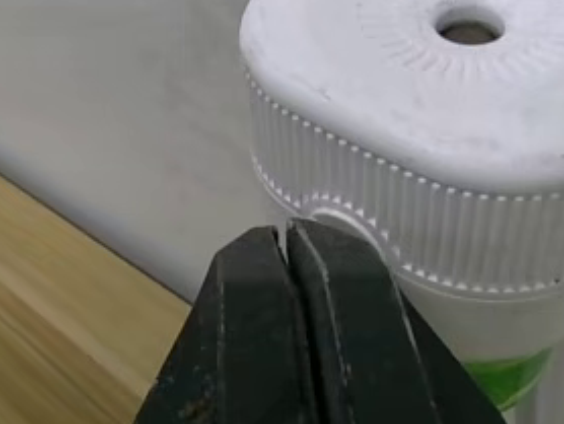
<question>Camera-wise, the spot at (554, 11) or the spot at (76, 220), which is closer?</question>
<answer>Should be the spot at (554, 11).</answer>
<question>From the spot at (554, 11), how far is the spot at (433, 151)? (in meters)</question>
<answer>About 0.029 m.</answer>
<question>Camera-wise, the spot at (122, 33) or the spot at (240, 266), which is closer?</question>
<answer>That would be the spot at (240, 266).</answer>
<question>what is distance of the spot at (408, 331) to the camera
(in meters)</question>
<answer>Its depth is about 0.074 m.</answer>
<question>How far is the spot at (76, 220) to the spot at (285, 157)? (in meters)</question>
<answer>The distance is about 0.437 m.</answer>
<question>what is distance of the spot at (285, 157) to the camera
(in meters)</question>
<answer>Maybe 0.102 m.</answer>
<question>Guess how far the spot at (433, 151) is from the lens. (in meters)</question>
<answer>That's 0.085 m.</answer>
